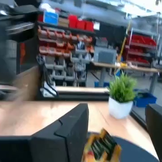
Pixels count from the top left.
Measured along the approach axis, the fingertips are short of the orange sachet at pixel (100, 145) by 123 mm.
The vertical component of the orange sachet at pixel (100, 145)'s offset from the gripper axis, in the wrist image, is 157 mm down.
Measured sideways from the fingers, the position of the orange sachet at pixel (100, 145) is 16 mm left.
